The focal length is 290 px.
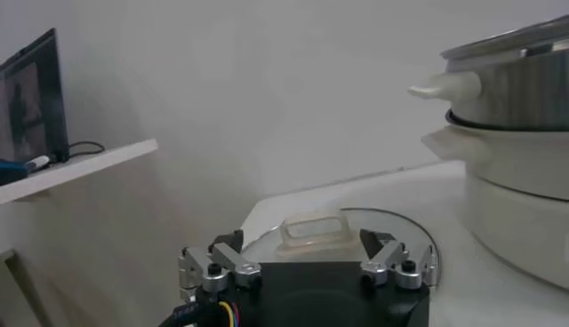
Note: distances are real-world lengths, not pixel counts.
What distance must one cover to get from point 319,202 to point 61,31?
736 mm

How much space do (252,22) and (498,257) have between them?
22.59 inches

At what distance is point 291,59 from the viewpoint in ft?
2.00

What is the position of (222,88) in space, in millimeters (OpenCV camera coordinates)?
(-145, -175, 655)

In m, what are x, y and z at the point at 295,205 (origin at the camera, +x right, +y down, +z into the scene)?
(0.017, 0.081, 0.604)

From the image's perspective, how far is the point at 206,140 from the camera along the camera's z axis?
0.70 metres

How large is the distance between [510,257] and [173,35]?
2.308 feet

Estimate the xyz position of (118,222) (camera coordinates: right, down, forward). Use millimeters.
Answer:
(-483, 161, 831)

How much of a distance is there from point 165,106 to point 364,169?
0.49 m

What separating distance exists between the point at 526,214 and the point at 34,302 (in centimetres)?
140.9

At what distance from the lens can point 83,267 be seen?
91.6 centimetres

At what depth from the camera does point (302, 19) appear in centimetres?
58.1

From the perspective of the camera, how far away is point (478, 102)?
265 mm

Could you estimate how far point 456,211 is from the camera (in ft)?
1.37

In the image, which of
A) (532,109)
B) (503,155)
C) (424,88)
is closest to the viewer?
(532,109)

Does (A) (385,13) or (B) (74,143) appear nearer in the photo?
(A) (385,13)

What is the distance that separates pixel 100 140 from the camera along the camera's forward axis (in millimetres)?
762

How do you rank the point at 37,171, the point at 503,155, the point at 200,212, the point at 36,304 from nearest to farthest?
the point at 503,155 < the point at 37,171 < the point at 200,212 < the point at 36,304

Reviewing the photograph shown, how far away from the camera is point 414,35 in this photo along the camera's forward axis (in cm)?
55.1

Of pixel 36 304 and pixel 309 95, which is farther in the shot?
pixel 36 304

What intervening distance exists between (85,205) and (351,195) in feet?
2.49

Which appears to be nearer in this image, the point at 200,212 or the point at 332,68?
the point at 332,68

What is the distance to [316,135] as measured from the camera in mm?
646
